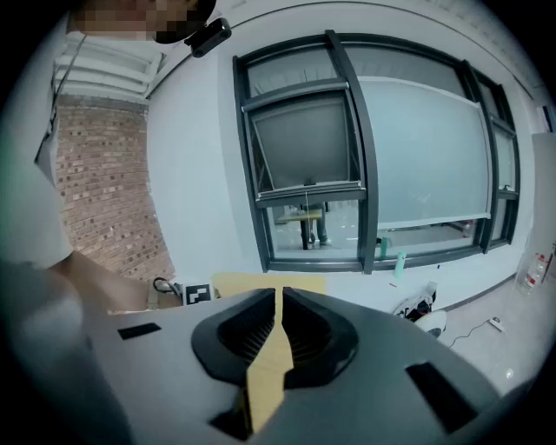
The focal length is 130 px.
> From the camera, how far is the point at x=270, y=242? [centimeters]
135.3
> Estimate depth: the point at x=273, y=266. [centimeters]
128.3
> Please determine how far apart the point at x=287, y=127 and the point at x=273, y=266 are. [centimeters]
131.6
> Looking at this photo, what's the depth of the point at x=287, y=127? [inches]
40.0
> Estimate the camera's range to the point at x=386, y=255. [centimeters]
103.1
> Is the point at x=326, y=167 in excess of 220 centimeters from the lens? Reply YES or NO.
NO
